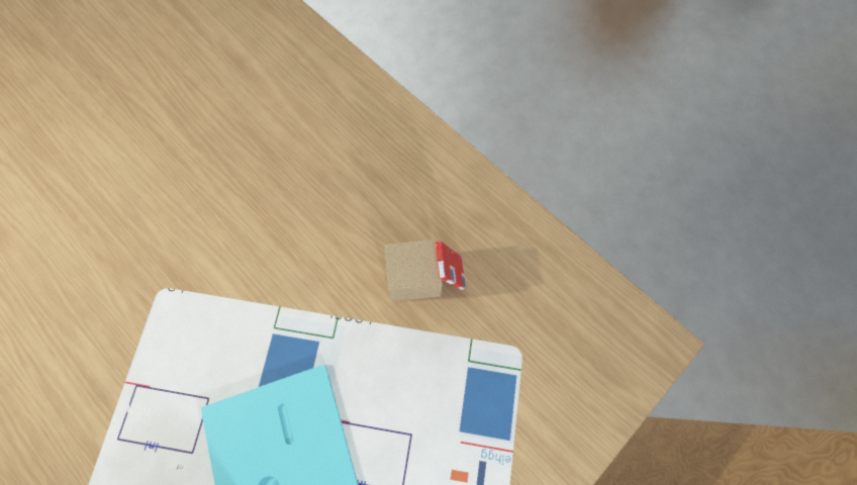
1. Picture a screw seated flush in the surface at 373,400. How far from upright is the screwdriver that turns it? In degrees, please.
0
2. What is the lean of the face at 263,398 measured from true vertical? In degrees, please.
90
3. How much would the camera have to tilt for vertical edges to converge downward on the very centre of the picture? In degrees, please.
19
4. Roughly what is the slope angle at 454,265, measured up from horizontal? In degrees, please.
68
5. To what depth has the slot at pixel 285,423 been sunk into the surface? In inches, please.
0.2
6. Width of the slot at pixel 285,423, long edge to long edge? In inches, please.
0.5
